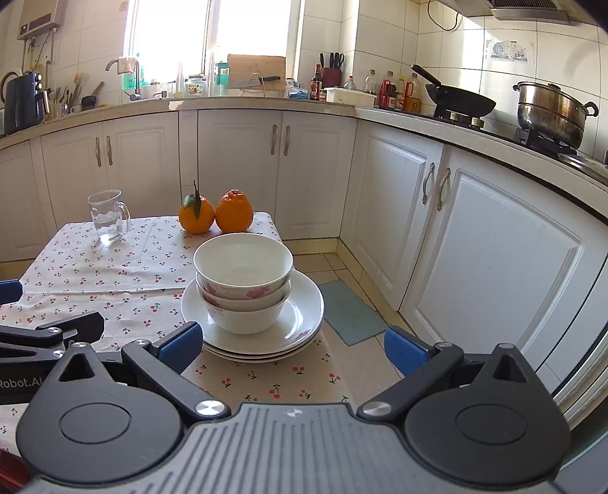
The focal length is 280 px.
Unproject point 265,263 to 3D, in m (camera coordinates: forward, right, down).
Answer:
(0.341, -0.035, 0.003)

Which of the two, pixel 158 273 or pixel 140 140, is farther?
pixel 140 140

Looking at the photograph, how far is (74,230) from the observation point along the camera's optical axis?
0.545 m

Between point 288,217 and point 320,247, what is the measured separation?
10.63 inches

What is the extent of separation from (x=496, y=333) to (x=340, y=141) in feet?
3.578

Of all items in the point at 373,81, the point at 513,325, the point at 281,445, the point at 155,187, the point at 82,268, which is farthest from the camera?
the point at 373,81

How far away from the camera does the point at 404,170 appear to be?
3.164 ft

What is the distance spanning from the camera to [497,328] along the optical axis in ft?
2.012

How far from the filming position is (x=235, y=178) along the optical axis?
1.276 m

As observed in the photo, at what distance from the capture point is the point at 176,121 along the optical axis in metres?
1.055

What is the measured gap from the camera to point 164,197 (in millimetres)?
1228

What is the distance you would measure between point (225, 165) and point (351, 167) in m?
0.631

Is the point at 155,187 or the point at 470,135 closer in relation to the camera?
the point at 470,135

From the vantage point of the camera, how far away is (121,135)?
100.7 centimetres

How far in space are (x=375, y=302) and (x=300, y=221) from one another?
57.4cm

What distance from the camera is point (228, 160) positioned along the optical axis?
1221mm

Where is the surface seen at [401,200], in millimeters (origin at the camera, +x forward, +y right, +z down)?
(1009, 406, -232)

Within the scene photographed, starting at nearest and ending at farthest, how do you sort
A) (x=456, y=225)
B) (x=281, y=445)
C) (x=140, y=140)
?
(x=281, y=445) < (x=456, y=225) < (x=140, y=140)

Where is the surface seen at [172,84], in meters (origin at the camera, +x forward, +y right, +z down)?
(1.323, -0.718, -1.040)

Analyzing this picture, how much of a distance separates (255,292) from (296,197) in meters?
1.190

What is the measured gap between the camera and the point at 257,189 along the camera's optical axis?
133.6 cm

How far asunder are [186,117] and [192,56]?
70.4 centimetres

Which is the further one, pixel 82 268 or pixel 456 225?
pixel 456 225
